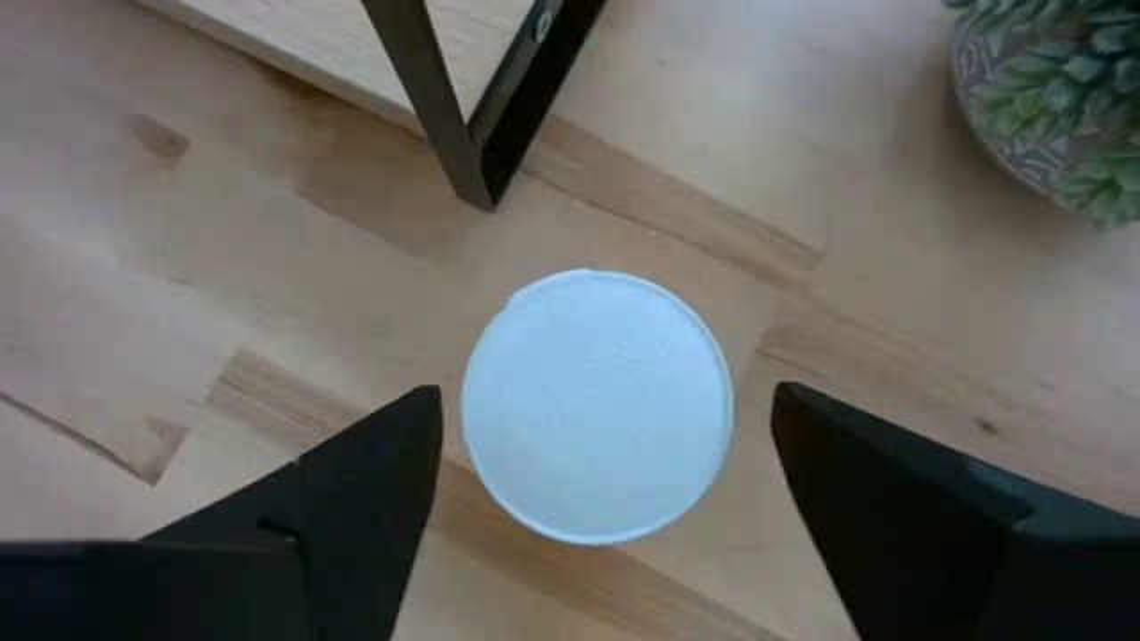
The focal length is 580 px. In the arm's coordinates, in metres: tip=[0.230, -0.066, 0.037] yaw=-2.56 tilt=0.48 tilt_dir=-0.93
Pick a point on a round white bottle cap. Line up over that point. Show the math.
Round white bottle cap: at (597, 428)
Going straight down, the gripper lands at: (623, 414)
Gap right in the picture ≈ -0.005 m
Gap up in the picture ≈ -0.003 m
Picture right, in the arm's axes = (cos(yaw), sin(yaw)) = (cos(-2.56), sin(-2.56)) = (-0.836, -0.549)
Picture up, in the arm's axes = (-sin(yaw), cos(yaw)) = (0.549, -0.836)
Move = gap right * picture right + gap up * picture up = -0.005 * (-0.836, -0.549) + (-0.003) * (0.549, -0.836) = (0.003, 0.005) m
Goal = tip + move = (0.230, -0.066) + (0.003, 0.005) = (0.233, -0.061) m
Distance to move = sqrt(0.003^2 + 0.005^2) = 0.006 m
Lined up before moving (within 0.02 m)? 0.006 < 0.02, so yes
